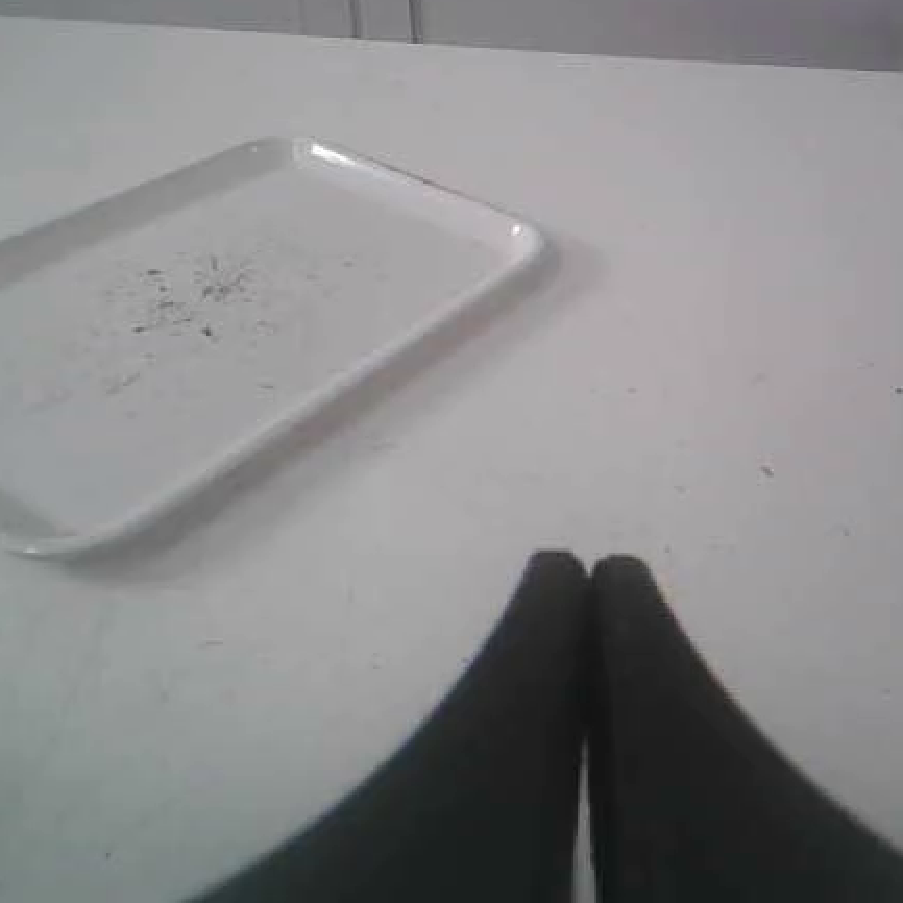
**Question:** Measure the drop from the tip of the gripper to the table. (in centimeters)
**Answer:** Around 15.2 cm

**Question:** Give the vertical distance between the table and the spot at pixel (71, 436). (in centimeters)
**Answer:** Around 0.0 cm

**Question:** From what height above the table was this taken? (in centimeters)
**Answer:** Around 24.9 cm

